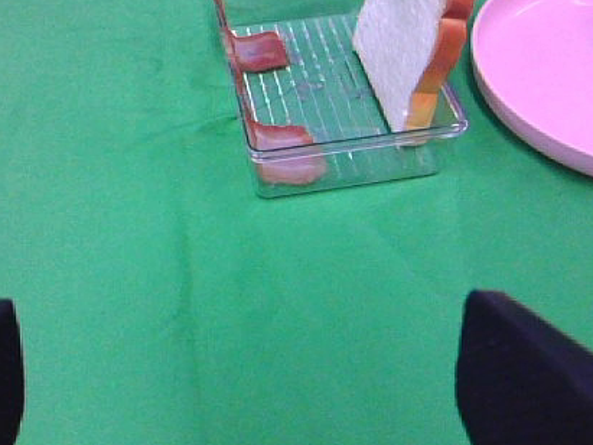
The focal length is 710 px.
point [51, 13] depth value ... 0.553 m
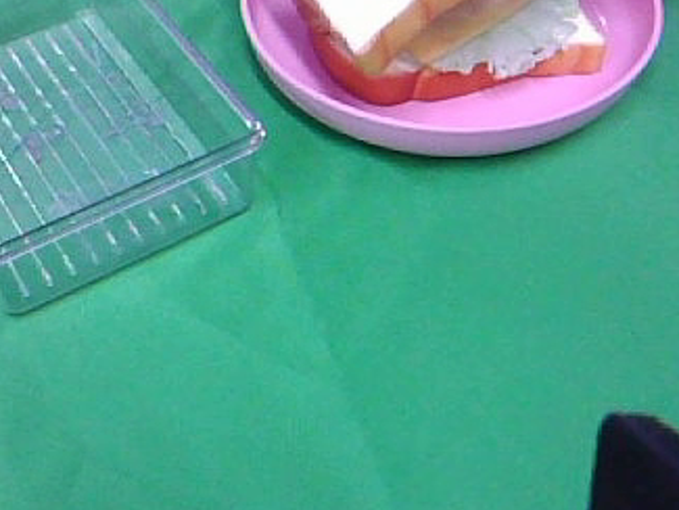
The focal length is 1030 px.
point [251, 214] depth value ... 0.472 m
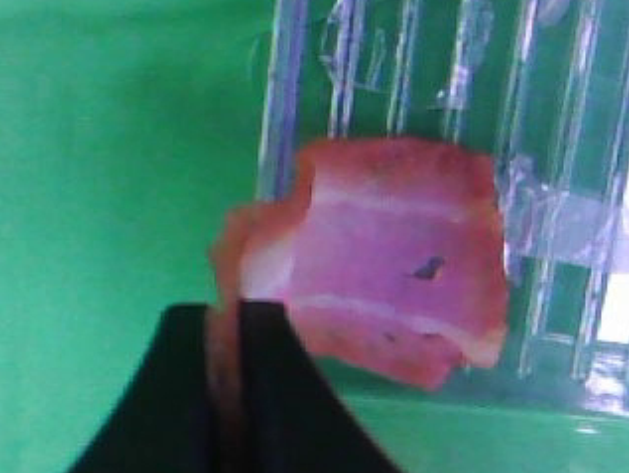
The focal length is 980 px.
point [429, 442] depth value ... 0.217 m
